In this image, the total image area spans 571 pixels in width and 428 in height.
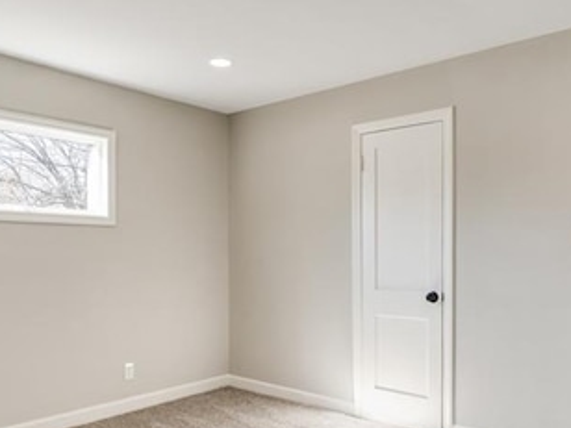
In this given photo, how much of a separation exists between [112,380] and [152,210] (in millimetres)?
1381

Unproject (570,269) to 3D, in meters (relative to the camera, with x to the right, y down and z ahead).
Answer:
(1.65, 0.33, 3.30)

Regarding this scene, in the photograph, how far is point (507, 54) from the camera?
3.63 meters

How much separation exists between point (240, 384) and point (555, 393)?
2.69 m

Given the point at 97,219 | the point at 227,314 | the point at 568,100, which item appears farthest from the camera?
the point at 227,314

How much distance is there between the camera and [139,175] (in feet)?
14.7

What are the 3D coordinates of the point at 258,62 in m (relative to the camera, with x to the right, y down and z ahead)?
(-0.19, -1.02, 3.89)

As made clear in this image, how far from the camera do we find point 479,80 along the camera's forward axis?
375 cm

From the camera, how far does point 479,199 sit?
12.1 ft

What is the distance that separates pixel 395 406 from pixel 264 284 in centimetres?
155

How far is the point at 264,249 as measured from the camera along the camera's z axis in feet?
16.1

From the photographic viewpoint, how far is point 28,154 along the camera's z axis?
393 centimetres

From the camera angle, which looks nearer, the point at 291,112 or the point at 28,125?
the point at 28,125

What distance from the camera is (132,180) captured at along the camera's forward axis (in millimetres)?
4425

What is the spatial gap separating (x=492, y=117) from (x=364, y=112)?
0.99m

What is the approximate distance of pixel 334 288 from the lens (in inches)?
174

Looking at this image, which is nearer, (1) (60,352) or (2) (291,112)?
(1) (60,352)

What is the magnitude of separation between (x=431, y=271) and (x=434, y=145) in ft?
2.85

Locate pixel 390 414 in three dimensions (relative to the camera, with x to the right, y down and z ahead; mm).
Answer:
(759, 1463, 4012)

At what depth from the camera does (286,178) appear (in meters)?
4.79

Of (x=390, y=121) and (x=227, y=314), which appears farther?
(x=227, y=314)

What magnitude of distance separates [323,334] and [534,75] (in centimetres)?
238

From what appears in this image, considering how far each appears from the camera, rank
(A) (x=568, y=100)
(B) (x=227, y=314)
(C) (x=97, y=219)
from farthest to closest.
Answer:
1. (B) (x=227, y=314)
2. (C) (x=97, y=219)
3. (A) (x=568, y=100)
